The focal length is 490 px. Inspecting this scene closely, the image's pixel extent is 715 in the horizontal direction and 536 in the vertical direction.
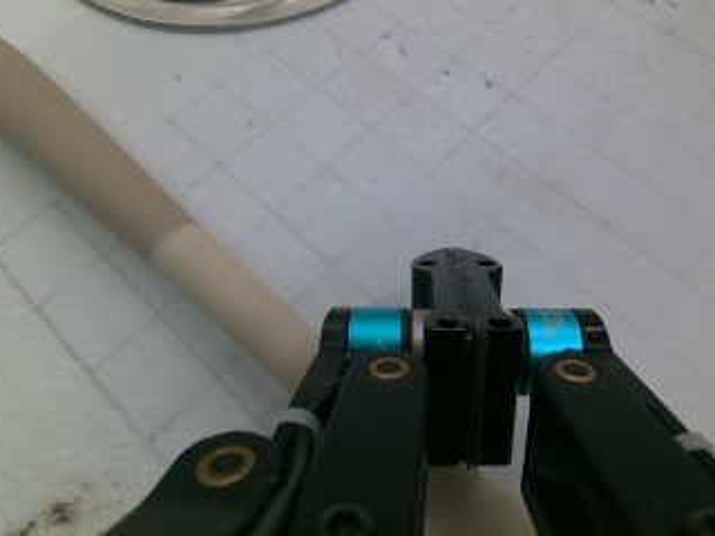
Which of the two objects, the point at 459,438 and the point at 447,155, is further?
the point at 447,155

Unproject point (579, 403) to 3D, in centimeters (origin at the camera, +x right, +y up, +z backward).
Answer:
(2.9, -1.8, -6.1)

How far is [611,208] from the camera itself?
12.9 centimetres

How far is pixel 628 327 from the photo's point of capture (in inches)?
4.55

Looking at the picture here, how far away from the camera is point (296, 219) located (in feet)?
0.444

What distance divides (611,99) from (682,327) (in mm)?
75

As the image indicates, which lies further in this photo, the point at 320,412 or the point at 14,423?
the point at 14,423

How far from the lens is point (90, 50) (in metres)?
0.167

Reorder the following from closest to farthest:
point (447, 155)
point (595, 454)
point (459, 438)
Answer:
point (595, 454), point (459, 438), point (447, 155)

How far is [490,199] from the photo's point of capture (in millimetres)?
133

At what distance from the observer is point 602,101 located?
145mm

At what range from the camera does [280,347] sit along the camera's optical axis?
110 millimetres

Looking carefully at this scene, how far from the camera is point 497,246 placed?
0.127 meters

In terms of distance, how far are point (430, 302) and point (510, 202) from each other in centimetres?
5.6

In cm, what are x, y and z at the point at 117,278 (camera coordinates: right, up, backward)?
(-6.2, -0.3, -13.2)

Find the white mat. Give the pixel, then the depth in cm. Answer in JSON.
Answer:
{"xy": [655, 190], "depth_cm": 13.1}

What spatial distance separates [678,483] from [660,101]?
0.450 ft

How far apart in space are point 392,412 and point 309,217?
0.083m
